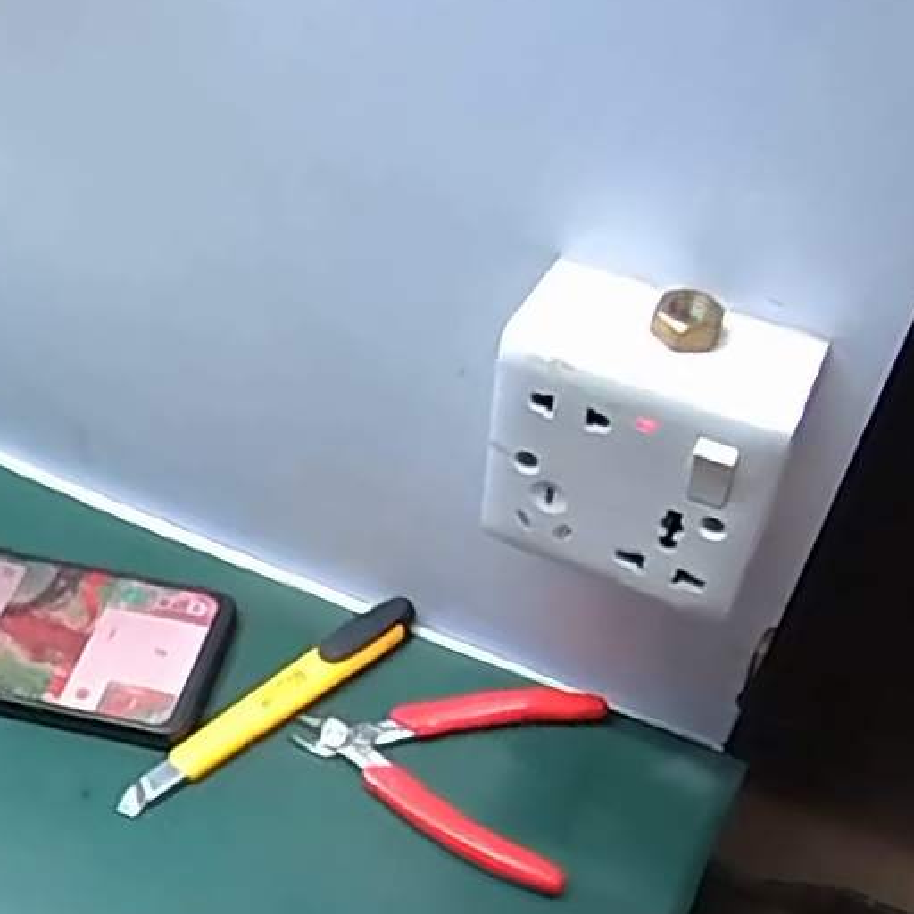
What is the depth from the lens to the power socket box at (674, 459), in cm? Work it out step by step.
Opposite edges: (492, 373), (781, 480)
True span across the view: about 9.5 cm
Span in the image = sqrt((781 - 492)^2 + (480 - 373)^2) = 308 px
Focal length: about 1190 px
Distance from the camera = focal length * true span / span in the image = 1190 * 9.5 / 308 = 36.7 cm
